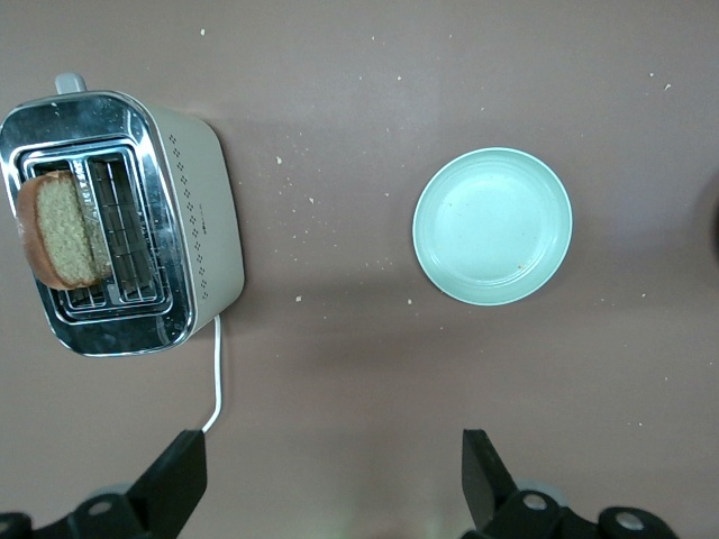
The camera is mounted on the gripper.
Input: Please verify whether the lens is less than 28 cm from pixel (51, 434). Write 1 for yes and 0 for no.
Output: 0
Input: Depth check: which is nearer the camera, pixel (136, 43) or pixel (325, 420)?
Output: Pixel (136, 43).
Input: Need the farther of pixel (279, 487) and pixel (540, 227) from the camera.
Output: Pixel (279, 487).
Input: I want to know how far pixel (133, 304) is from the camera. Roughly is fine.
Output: 42 cm.
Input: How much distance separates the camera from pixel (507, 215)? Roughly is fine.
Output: 55 cm.
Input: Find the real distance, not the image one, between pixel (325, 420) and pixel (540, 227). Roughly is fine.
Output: 40 cm.
